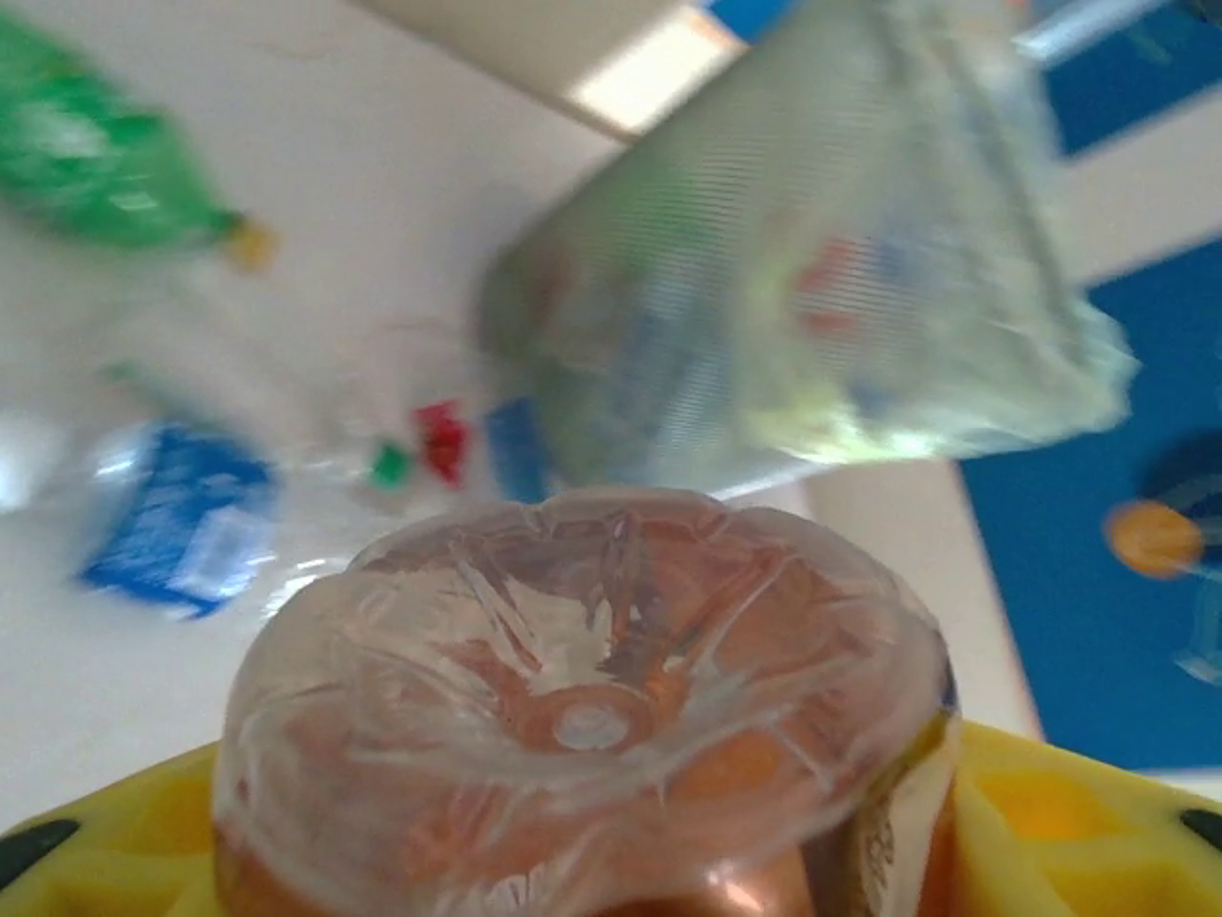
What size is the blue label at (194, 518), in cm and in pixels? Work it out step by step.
Real span ≈ 6.1 cm
Opposite edges: (154, 602), (232, 442)
Apparent span = √((232 − 154)² + (602 − 442)²) = 178 px
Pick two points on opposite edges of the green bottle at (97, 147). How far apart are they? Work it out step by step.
Real span ≈ 5.7 cm
Opposite edges: (44, 220), (132, 100)
Apparent span = √((132 − 44)² + (220 − 100)²) = 149 px
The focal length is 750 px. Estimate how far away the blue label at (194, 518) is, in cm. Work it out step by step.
Distance = focal length × real span / apparent span = 750 × 6.1 / 178 = 25.7 cm
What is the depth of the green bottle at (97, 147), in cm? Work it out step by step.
Distance = focal length × real span / apparent span = 750 × 5.7 / 149 = 28.7 cm
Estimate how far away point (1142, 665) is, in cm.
62.8
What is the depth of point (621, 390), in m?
0.402
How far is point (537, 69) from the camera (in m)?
0.612
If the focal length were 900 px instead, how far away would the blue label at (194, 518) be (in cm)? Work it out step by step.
Distance = focal length × real span / apparent span = 900 × 6.1 / 178 = 30.8 cm
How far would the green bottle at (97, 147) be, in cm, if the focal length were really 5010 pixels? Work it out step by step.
Distance = focal length × real span / apparent span = 5010 × 5.7 / 149 = 191.7 cm
